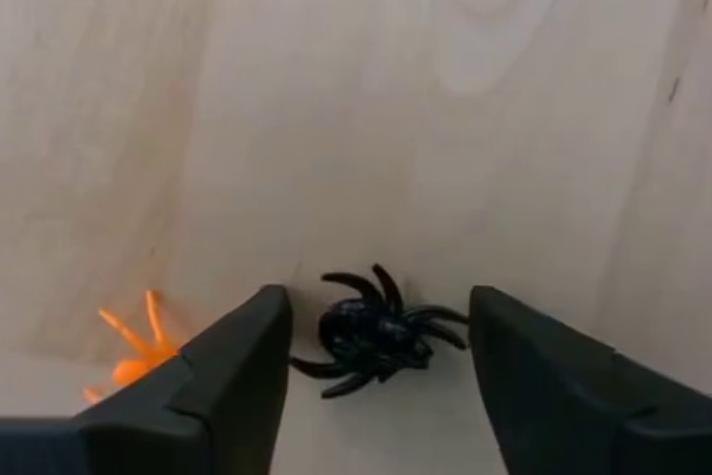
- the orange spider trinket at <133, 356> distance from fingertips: 0.053 m
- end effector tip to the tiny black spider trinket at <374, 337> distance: 0.006 m
